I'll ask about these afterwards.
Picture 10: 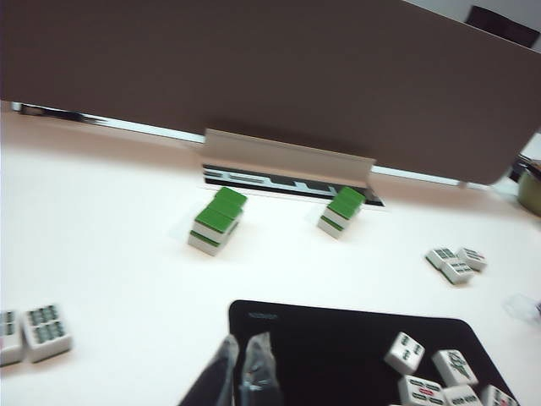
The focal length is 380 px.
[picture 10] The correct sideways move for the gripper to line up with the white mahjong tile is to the right.
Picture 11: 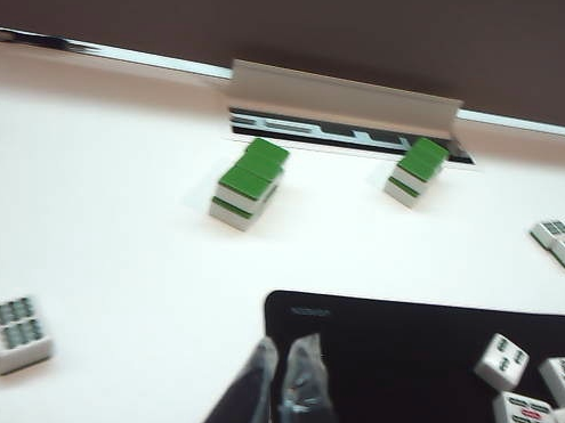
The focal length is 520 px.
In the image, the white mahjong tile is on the right.
